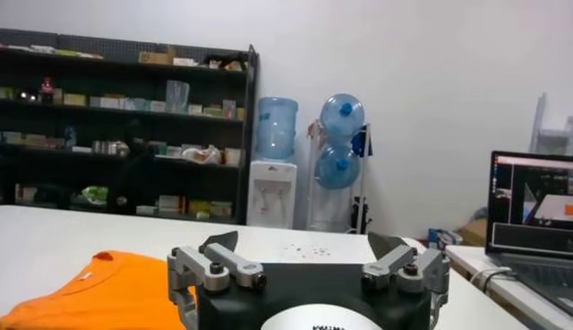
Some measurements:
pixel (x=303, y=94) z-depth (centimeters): 215.8
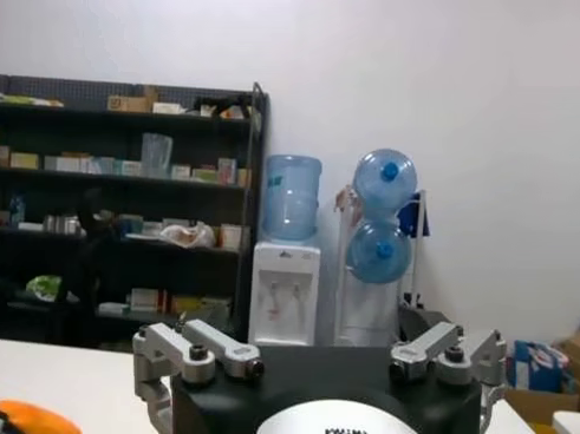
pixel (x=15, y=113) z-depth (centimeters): 207.5
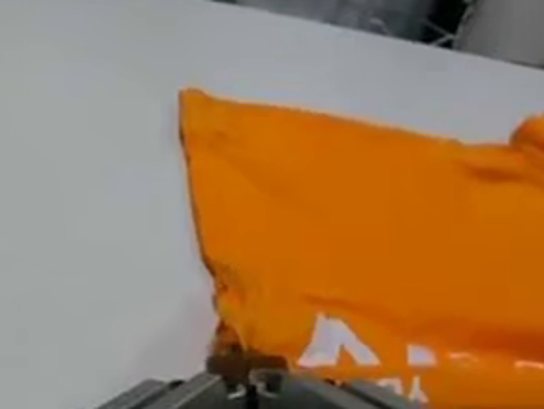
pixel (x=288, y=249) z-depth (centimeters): 35.6
